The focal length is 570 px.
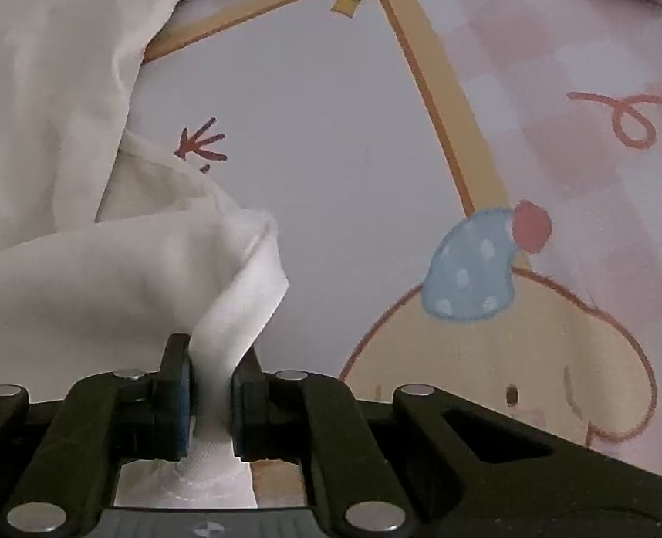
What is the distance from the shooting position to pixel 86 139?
0.724 ft

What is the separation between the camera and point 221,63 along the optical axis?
0.772ft

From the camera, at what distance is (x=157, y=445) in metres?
0.09

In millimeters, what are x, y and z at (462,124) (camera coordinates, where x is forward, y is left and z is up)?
(194, -47, 49)

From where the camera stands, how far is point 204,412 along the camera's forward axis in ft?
0.39

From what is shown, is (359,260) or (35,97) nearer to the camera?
(359,260)

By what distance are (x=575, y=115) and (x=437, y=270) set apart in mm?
74

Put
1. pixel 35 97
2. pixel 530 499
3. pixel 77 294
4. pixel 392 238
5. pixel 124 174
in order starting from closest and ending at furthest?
pixel 530 499
pixel 77 294
pixel 392 238
pixel 124 174
pixel 35 97

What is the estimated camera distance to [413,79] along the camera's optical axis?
0.675ft

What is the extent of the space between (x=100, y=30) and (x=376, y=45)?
0.14 meters

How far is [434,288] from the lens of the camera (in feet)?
0.58

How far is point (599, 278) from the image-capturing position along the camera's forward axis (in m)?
0.16

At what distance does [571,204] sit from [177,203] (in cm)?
14.1

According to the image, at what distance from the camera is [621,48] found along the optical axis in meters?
0.19

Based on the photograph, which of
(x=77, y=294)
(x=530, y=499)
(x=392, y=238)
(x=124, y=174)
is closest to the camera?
(x=530, y=499)

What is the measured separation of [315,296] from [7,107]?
0.684 feet

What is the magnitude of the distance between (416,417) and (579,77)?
0.514 ft

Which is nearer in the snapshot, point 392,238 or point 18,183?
point 392,238

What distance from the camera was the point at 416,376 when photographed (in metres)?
0.17

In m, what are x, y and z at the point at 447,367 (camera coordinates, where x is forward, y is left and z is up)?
(0.169, -0.035, -0.029)

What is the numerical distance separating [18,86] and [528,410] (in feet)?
0.95

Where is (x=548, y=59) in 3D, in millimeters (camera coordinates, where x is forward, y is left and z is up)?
(193, -84, 73)

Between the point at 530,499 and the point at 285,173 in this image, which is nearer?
the point at 530,499
